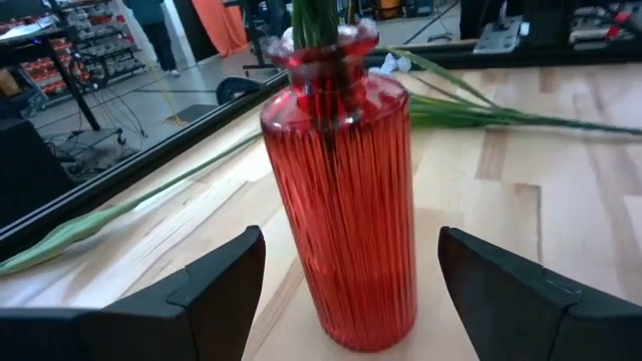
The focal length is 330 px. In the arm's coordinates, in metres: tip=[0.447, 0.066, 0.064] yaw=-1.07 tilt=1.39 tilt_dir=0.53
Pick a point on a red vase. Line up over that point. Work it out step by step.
Red vase: pixel (335, 119)
Spot straight below the gripper: (354, 240)
Offset right in the picture ≈ -0.001 m
Offset up in the picture ≈ 0.004 m
Picture right, in the arm's axes = (cos(yaw), sin(yaw)) = (cos(-1.07), sin(-1.07)) = (0.480, -0.877)
Picture up, in the arm's axes = (-sin(yaw), cos(yaw)) = (0.877, 0.480)
Move = offset right * picture right + offset up * picture up = -0.001 * (0.480, -0.877) + 0.004 * (0.877, 0.480) = (0.003, 0.003) m
New position = tip + move = (0.447, 0.066) + (0.003, 0.003) = (0.450, 0.069) m
Distance to move = sqrt(0.003^2 + 0.003^2) = 0.004 m
Lined up already (within 0.02 m)? 0.004 < 0.02, so yes
